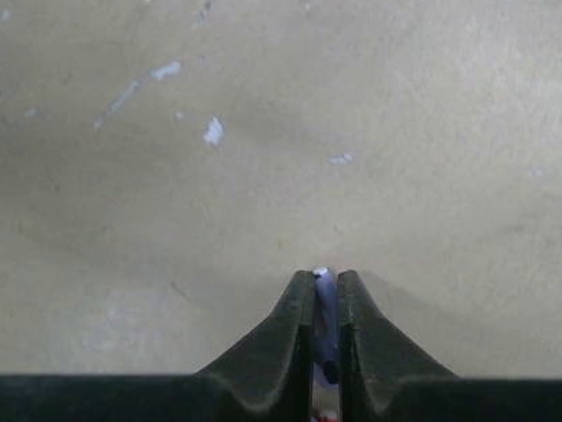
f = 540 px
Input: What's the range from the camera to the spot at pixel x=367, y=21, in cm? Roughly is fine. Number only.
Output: 15
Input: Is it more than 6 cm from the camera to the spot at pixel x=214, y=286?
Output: yes
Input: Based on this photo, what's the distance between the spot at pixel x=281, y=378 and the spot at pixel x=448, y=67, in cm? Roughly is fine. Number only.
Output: 11
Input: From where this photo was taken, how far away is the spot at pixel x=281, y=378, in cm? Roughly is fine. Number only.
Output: 8
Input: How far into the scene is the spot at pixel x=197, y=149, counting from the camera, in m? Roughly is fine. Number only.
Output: 0.16
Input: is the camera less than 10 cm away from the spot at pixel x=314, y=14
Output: no
